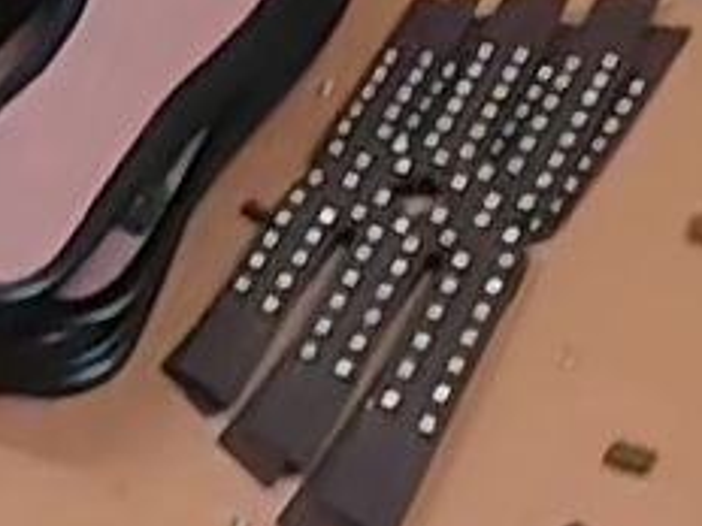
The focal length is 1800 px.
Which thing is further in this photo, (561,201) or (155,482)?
(561,201)

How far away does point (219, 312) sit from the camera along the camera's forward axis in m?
0.470

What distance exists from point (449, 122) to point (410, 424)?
0.109 m

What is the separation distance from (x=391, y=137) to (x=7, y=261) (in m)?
0.131

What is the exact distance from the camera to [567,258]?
492 millimetres

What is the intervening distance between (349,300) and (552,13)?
0.453ft

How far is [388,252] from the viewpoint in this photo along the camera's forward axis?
48.2 cm

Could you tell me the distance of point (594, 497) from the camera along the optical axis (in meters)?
0.437

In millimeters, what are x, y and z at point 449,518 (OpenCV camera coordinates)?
(23, 61, 433)

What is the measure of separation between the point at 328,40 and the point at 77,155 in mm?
119

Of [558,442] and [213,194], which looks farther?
[213,194]

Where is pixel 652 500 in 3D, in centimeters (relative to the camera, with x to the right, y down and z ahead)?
(7.2, 5.7, 43.7)

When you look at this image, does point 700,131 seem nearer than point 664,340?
No

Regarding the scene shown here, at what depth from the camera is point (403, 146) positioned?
51.0 cm

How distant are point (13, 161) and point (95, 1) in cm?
6.5

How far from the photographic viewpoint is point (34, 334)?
1.467 ft

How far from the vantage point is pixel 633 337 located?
473 mm

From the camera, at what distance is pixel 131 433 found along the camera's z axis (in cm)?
45.0

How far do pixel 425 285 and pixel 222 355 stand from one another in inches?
2.22

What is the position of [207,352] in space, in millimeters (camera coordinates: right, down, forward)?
(-37, 23, 464)

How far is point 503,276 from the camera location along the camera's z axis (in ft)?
1.564
